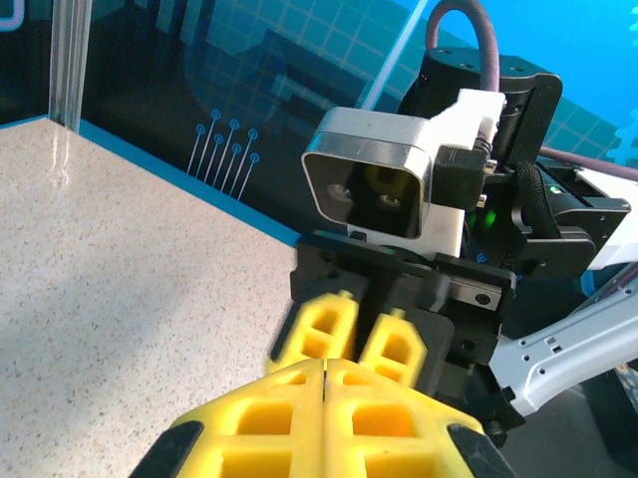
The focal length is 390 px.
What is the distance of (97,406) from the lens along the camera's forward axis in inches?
14.38

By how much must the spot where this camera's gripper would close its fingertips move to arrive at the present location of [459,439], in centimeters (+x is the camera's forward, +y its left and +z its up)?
(-3.5, -2.0, 0.4)

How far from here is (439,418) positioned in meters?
0.064

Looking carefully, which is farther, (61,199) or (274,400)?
(61,199)

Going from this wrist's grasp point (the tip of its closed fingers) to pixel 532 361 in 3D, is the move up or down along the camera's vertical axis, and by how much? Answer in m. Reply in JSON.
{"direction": "down", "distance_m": 0.089}

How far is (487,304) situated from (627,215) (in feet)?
0.483

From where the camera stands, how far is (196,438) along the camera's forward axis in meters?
0.058

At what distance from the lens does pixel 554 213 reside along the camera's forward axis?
8.51 inches

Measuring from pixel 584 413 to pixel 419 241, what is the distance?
0.737m

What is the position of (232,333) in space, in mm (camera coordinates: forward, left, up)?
(499, 111, -122)

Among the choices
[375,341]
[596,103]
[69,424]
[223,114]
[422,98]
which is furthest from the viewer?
[223,114]

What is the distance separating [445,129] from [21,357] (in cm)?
43.6

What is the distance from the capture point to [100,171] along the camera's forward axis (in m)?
0.632

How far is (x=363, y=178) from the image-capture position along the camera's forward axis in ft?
0.437

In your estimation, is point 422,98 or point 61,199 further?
point 61,199

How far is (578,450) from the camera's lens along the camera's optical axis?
60.3 centimetres

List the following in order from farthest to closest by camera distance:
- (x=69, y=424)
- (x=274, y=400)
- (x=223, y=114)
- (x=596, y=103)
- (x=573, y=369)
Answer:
(x=223, y=114), (x=596, y=103), (x=573, y=369), (x=69, y=424), (x=274, y=400)

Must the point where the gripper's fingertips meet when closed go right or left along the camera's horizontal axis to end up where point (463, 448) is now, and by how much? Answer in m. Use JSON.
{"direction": "right", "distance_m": 0.020}

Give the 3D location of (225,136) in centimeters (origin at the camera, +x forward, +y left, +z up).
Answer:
(69.8, 16.8, 18.3)

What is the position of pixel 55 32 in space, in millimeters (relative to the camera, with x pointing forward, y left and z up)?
(633, 435, 340)

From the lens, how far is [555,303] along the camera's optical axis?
70.4cm

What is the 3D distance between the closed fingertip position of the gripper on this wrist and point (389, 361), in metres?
0.049

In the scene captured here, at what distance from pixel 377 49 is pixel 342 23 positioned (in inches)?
2.51

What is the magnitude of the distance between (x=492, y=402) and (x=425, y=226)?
1.034 feet

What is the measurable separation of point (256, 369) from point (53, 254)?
288 millimetres

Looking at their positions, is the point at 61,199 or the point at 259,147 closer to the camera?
the point at 61,199

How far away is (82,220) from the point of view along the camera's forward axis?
21.05 inches
